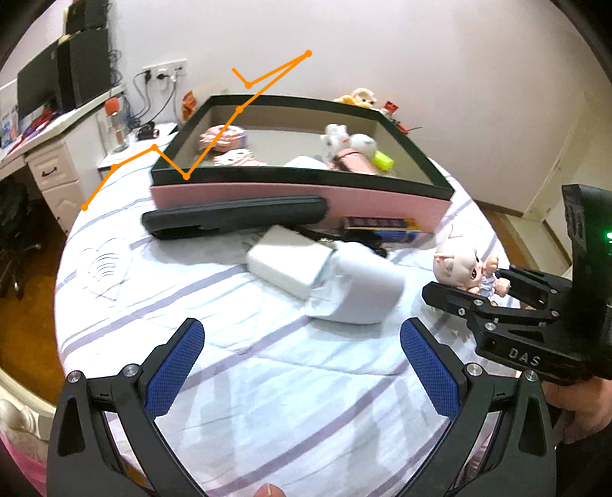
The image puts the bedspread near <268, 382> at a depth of 12.4 cm.
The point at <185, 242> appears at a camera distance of 18.1 cm.
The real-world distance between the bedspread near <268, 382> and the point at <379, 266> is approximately 9.6 cm.
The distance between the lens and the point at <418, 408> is 11.7 cm.
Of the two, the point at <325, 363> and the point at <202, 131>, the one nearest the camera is the point at <325, 363>.
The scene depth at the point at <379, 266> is 13.5 cm.
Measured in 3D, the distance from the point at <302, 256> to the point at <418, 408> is 13.7 cm.
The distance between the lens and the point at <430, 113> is 109.0 cm.
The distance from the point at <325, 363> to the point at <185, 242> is 14.4 cm.
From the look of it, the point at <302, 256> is 16.7 cm from the camera.
